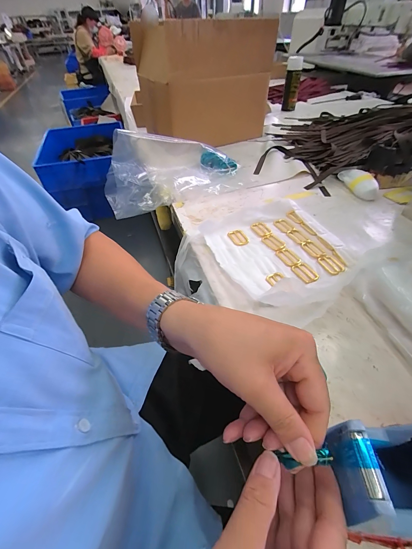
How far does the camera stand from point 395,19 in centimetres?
158.6

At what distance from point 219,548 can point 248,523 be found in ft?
0.069

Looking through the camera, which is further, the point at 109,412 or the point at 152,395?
the point at 152,395

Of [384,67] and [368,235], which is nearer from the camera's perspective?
[368,235]

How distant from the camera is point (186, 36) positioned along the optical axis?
2.393 feet

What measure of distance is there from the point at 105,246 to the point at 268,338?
239mm

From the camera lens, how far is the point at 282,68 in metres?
1.762

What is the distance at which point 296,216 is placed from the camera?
0.556m

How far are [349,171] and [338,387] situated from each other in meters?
0.567

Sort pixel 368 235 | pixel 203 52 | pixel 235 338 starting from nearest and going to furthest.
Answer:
pixel 235 338 → pixel 368 235 → pixel 203 52

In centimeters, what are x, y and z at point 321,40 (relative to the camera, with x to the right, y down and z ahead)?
(85.0, -171.9, 186.6)

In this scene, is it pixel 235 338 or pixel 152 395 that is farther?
pixel 152 395

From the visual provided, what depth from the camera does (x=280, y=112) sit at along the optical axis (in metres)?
1.200

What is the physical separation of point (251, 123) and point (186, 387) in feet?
2.842

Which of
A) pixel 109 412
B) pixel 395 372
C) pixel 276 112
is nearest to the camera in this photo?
pixel 109 412

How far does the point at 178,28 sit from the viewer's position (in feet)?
2.271

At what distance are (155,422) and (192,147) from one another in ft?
2.287

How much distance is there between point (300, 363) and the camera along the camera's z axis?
0.195 meters

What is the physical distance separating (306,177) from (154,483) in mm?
726

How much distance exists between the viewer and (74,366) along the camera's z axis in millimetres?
221

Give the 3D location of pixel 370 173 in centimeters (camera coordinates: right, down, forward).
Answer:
(40.5, -24.8, 62.6)

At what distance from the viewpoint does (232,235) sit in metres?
0.521

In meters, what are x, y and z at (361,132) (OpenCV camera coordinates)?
(0.489, -0.446, 0.797)
